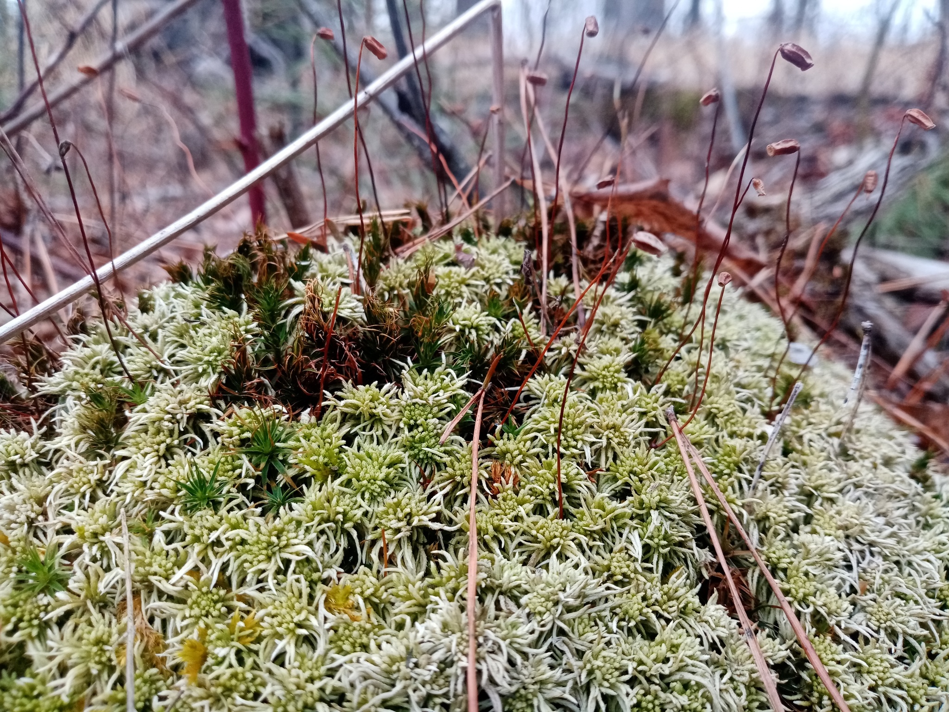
Looking through the camera, the pale wooden stick at (539, 199) is about 16.5 centimetres away.
The depth of the brown dried stalk at (569, 218) is 15.4 centimetres.
The distance from the camera to the surface at (459, 319) is 13.2 centimetres.
The distance from the camera to the surface at (434, 445) is 11.8 centimetres.
